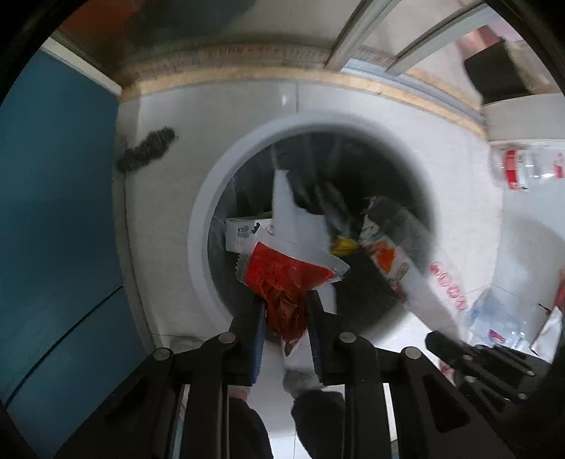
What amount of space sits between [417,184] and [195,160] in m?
0.398

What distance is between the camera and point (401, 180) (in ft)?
0.667

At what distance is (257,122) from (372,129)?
0.294 metres

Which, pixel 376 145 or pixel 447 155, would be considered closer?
pixel 376 145

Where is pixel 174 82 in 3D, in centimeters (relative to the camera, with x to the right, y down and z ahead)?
(-24.5, -35.1, 33.6)

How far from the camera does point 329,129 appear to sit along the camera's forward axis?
0.190 meters

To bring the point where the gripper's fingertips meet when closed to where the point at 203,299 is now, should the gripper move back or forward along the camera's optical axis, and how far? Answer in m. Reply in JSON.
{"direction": "forward", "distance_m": 0.065}

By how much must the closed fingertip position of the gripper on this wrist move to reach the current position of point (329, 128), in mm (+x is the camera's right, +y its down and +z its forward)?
(44, -145, 58)

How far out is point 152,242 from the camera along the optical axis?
41.9cm

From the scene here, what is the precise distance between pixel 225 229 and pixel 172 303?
36.0cm

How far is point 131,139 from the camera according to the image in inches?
13.60

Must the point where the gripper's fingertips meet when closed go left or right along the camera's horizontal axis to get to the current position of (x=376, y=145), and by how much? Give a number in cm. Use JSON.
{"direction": "right", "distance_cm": 9.4}

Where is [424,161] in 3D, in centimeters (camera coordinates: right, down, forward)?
(39.1, -22.4, 48.6)

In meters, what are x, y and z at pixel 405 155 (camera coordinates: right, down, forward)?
(0.123, -0.087, 0.183)

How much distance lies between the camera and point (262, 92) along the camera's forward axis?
0.381m

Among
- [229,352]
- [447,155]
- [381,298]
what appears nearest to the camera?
[229,352]

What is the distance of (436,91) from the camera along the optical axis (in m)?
0.429

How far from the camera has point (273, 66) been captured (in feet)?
1.194

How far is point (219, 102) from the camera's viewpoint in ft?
1.221

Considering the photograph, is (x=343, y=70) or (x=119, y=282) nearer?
(x=119, y=282)

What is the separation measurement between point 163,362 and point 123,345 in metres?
0.365

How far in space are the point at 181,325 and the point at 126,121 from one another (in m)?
0.518

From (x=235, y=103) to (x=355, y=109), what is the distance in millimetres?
274

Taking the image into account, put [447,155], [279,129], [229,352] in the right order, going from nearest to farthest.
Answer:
1. [229,352]
2. [279,129]
3. [447,155]

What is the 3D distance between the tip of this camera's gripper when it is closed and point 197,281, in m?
0.109

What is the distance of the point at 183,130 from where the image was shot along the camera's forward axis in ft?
1.228

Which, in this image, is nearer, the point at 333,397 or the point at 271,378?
the point at 333,397
